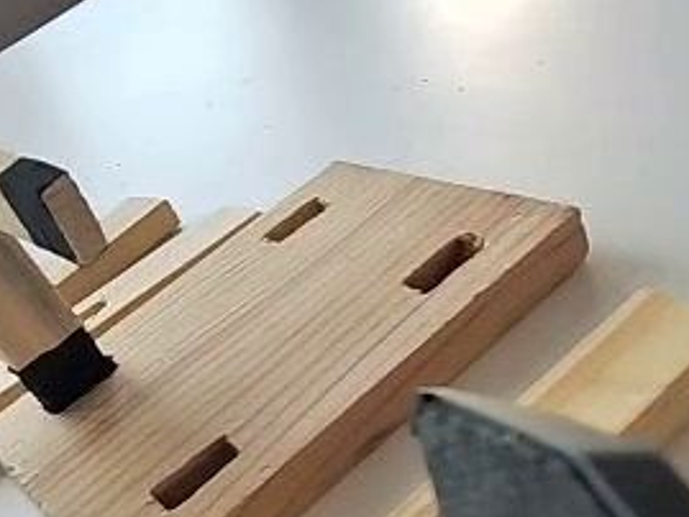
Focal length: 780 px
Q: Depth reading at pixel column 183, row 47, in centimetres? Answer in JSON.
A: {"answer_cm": 68.8}
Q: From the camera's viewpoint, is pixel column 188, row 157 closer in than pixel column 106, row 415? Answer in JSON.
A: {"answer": false}
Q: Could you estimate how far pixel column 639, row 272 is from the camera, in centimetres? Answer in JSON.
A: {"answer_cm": 33.1}
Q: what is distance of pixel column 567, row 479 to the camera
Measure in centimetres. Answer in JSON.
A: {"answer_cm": 7.4}
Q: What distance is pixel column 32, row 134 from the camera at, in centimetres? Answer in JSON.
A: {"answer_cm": 62.8}
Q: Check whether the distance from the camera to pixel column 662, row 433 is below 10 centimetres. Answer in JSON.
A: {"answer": false}
